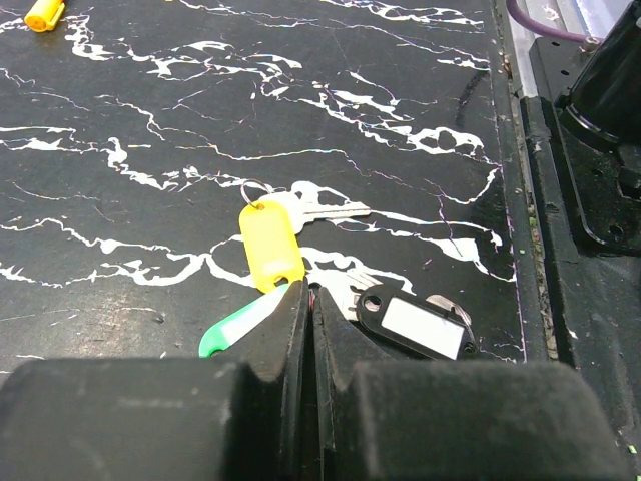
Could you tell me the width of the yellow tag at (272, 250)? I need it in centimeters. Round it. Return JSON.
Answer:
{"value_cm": 2}
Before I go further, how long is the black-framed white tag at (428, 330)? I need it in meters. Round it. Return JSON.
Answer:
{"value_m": 0.05}
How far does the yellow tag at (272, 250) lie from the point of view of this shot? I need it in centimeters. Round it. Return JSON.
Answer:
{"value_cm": 17}
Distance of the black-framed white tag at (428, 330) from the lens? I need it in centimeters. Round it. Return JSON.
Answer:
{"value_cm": 15}
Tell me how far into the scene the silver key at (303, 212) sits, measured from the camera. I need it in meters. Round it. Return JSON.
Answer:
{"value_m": 0.18}
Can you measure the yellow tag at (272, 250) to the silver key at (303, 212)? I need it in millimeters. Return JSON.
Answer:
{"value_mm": 27}
